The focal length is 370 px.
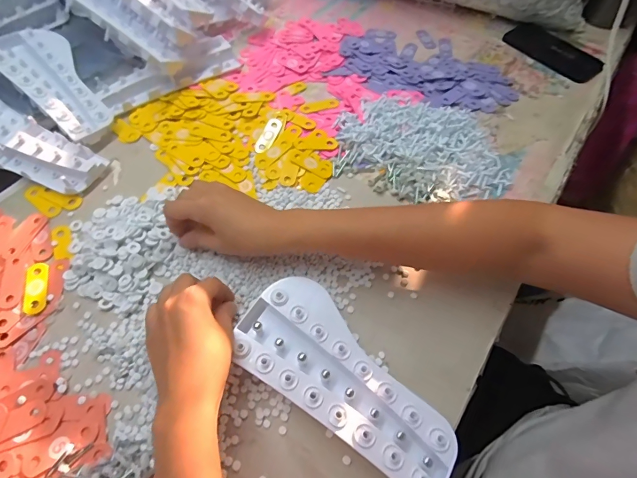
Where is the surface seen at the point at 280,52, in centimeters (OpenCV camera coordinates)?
(-6.9, -33.1, 64.7)

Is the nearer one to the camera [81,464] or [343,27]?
[81,464]

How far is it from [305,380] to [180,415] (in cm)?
12.1

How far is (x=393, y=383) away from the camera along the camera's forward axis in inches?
14.46

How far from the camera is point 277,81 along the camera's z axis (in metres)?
0.618

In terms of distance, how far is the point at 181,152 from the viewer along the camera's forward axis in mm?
521

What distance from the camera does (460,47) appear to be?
0.709 metres

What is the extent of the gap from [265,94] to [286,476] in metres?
0.505

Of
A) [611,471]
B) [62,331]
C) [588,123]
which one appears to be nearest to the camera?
[611,471]

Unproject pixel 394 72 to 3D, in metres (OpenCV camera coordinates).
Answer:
(0.127, -0.284, 0.636)

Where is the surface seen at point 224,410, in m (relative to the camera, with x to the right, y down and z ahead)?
(-0.095, 0.171, 0.377)

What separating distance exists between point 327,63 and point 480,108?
26.3 cm

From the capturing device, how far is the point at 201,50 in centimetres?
58.7

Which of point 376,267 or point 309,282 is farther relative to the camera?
point 376,267

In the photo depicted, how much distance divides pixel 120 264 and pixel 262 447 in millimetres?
252

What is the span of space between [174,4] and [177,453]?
1.835ft

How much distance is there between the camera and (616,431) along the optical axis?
0.311 metres

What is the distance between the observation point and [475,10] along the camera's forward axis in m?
0.768

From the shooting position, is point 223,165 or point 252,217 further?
point 223,165

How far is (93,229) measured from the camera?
45.0cm

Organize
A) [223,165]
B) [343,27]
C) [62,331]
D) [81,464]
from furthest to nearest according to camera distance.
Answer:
[343,27]
[223,165]
[62,331]
[81,464]

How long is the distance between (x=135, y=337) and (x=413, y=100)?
51.6 cm

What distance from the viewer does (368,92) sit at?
598 mm
